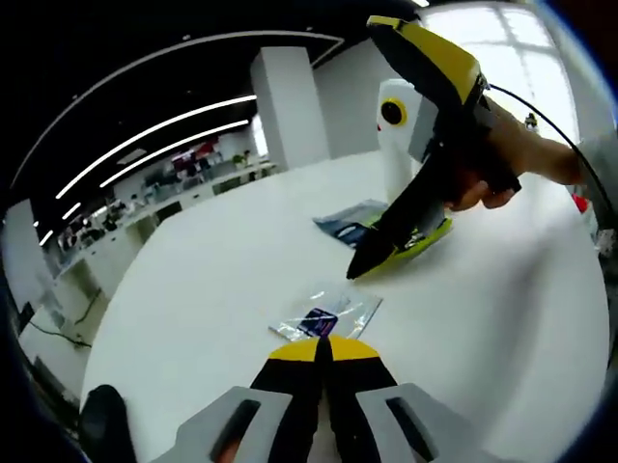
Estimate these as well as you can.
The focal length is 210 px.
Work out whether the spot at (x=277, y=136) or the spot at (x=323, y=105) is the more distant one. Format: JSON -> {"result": "spot at (x=323, y=105)"}
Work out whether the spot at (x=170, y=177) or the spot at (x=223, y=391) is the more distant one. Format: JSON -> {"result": "spot at (x=170, y=177)"}
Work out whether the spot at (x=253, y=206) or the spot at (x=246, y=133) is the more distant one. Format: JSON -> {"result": "spot at (x=246, y=133)"}
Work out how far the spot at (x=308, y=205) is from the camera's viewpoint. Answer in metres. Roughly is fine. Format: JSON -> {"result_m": 0.4}
